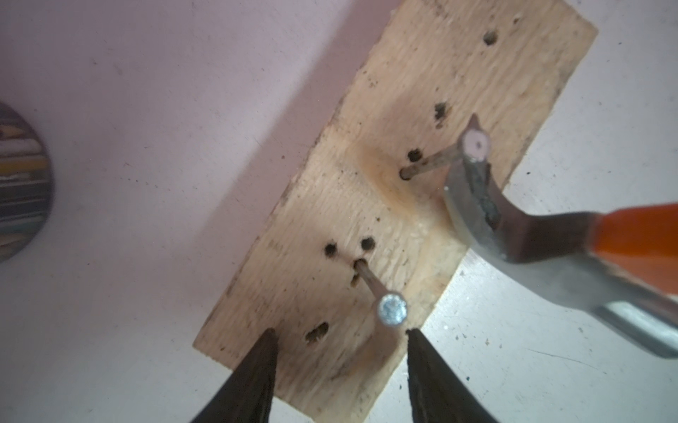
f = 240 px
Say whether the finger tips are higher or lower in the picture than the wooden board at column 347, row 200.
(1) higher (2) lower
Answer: (2) lower
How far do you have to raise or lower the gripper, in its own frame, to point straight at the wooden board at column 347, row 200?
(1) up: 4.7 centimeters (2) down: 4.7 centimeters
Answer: (1) up: 4.7 centimeters
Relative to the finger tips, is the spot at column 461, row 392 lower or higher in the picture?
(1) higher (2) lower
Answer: (2) lower
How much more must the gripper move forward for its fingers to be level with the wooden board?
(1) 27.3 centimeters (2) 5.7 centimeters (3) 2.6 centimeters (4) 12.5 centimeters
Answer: (3) 2.6 centimeters
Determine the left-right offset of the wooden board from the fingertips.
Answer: Right: 0.3 centimeters
